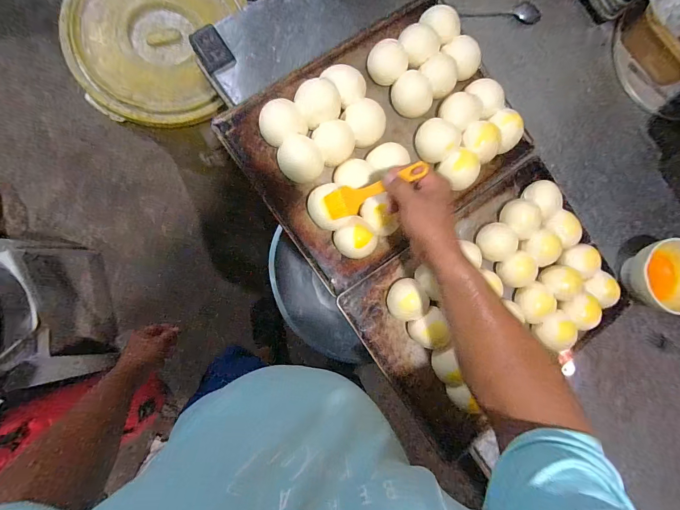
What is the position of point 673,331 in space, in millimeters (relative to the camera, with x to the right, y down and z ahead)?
(630, 146, 623)

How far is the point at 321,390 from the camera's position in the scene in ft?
1.29

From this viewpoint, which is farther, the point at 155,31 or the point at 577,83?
the point at 155,31

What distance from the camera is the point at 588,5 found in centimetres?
62.2

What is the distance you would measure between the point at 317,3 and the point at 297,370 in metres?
0.57

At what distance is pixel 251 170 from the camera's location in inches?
19.94

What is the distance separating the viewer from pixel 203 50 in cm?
50.2

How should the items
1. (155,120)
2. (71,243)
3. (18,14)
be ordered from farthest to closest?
(18,14) > (71,243) > (155,120)

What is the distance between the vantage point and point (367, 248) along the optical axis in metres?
0.49

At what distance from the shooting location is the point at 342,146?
0.50m

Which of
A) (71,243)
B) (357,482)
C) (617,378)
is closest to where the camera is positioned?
(357,482)

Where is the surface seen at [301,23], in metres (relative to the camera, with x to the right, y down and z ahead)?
(-0.062, -0.376, 0.536)

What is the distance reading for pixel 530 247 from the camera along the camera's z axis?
54.8cm

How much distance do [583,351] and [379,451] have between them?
1.615ft

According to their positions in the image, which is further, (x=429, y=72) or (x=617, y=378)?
(x=617, y=378)

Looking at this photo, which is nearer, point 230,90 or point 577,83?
point 230,90

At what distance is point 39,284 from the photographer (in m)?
1.13

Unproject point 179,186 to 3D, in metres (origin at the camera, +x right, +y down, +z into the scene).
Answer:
(-0.653, -0.281, 1.341)

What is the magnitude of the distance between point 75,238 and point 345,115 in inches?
48.76

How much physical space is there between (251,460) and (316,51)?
579 millimetres

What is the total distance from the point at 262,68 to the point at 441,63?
0.947 feet

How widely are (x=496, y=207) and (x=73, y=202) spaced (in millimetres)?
1521

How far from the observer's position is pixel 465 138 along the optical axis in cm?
53.5
